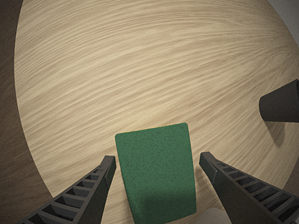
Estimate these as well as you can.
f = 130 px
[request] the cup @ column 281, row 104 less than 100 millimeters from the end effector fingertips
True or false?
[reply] false
